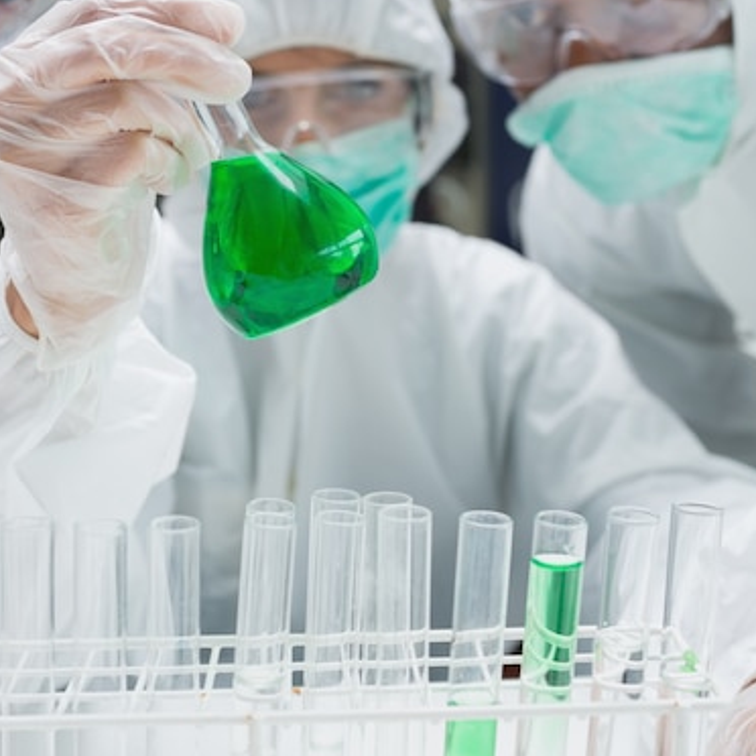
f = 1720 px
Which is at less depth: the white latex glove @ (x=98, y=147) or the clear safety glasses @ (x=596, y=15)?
That's the white latex glove.

